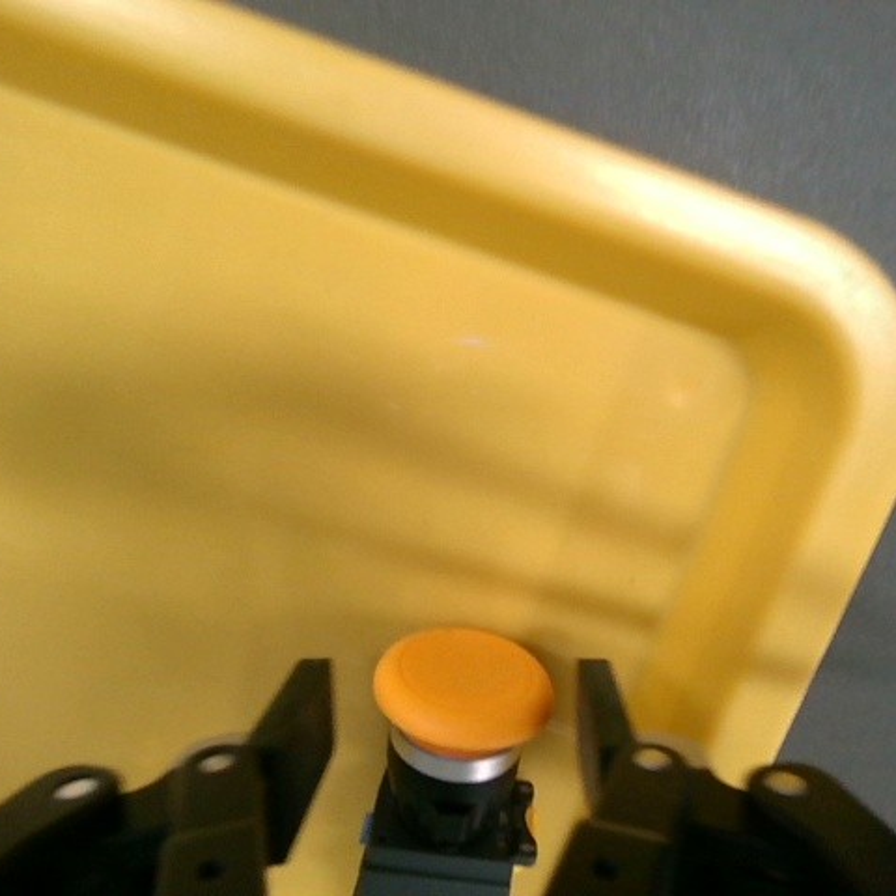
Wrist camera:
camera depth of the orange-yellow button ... 14.9 centimeters.
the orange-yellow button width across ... 3.7 centimeters.
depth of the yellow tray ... 16.2 centimeters.
